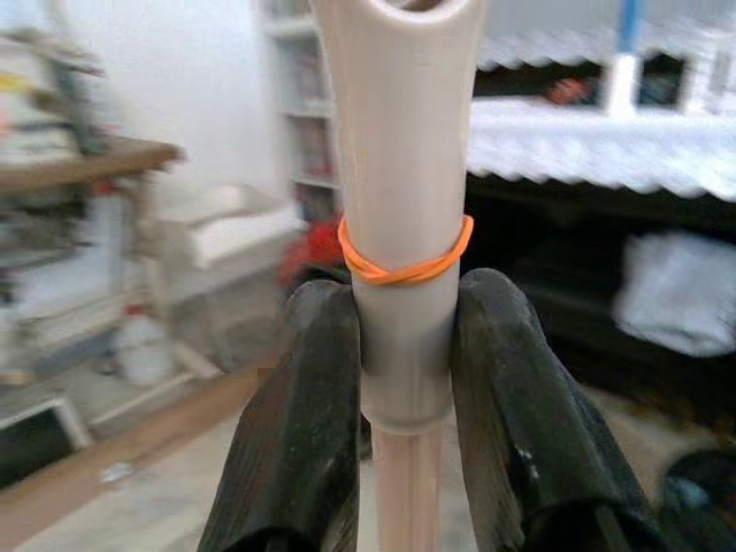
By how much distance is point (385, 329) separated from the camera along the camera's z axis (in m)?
0.09

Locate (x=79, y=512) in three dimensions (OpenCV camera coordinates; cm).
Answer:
(-60.6, 49.8, 96.0)

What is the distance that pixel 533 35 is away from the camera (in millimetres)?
974

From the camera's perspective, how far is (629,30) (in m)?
0.75

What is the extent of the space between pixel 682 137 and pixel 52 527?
1325 millimetres

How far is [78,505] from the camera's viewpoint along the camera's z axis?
966mm

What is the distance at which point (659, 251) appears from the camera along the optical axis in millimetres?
755

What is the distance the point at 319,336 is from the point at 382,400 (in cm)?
3.0

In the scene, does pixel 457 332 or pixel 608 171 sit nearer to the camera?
pixel 457 332

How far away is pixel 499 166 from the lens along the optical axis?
0.85m

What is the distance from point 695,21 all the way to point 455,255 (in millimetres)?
1024

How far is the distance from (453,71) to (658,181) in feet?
2.53

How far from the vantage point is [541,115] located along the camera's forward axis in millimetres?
811

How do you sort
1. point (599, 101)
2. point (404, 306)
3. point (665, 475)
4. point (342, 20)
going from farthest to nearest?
point (599, 101) → point (665, 475) → point (404, 306) → point (342, 20)

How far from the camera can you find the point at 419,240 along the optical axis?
0.246ft

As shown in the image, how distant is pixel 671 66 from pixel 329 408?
1.03 metres

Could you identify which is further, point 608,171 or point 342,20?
point 608,171

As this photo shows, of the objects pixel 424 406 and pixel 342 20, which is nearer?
pixel 342 20

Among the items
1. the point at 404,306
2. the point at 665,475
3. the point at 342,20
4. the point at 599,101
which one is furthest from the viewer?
the point at 599,101

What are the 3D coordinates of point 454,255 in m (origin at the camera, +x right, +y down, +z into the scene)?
(0.014, -0.003, 0.079)

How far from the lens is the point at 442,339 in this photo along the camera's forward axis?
0.09 meters

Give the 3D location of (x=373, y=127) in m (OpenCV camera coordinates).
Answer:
(0.000, -0.021, 0.068)
